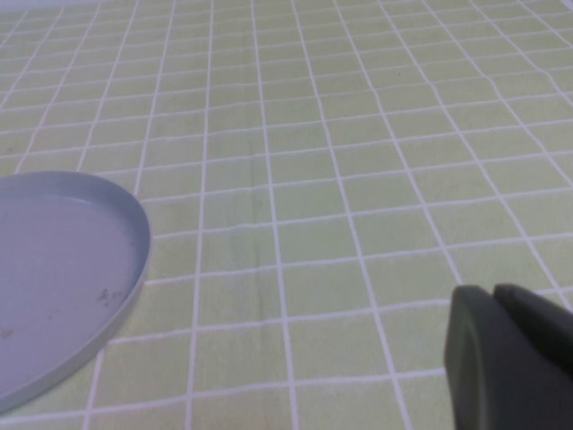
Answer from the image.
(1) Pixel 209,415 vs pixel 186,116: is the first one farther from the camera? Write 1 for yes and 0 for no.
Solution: 0
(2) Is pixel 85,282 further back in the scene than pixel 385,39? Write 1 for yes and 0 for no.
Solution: 0
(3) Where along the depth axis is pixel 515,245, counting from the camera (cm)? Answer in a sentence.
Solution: Its depth is about 32.4 centimeters.
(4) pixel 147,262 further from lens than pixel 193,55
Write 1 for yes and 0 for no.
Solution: 0
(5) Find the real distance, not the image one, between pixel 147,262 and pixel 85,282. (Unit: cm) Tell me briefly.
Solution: Just about 3.9 centimeters.
